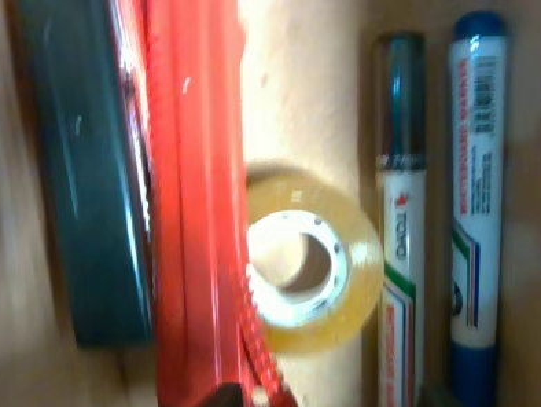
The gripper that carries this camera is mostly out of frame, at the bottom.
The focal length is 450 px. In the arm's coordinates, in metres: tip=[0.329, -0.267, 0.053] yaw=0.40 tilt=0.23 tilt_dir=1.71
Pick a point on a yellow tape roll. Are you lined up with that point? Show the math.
Yellow tape roll: at (315, 318)
Going straight down, the gripper lands at: (311, 319)
Gap right in the picture ≈ 0.001 m
Gap up in the picture ≈ 0.001 m
Picture right, in the arm's axes = (cos(yaw), sin(yaw)) = (cos(0.40), sin(0.40)) = (0.921, 0.389)
Picture up, in the arm's axes = (-sin(yaw), cos(yaw)) = (-0.389, 0.921)
Move = gap right · picture right + gap up · picture up = 0.001 · (0.921, 0.389) + 0.001 · (-0.389, 0.921) = (0.001, 0.001) m
Target = tip + move = (0.329, -0.267) + (0.001, 0.001) = (0.330, -0.266) m
Length of the move = √(0.001² + 0.001²) = 0.001 m
Lined up (within 0.02 m)? 0.001 < 0.02, so yes
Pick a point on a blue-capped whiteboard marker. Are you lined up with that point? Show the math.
Blue-capped whiteboard marker: at (477, 54)
Going straight down, the gripper lands at: (311, 319)
Gap right in the picture ≈ 0.049 m
Gap up in the picture ≈ 0.080 m
Picture right, in the arm's axes = (cos(yaw), sin(yaw)) = (cos(0.40), sin(0.40)) = (0.921, 0.389)
Picture up, in the arm's axes = (-sin(yaw), cos(yaw)) = (-0.389, 0.921)
Move = gap right · picture right + gap up · picture up = 0.049 · (0.921, 0.389) + 0.080 · (-0.389, 0.921) = (0.014, 0.093) m
Target = tip + move = (0.329, -0.267) + (0.014, 0.093) = (0.343, -0.174) m
Length of the move = √(0.014² + 0.093²) = 0.094 m
Lined up (within 0.02 m)? 0.094 ≥ 0.02, so no
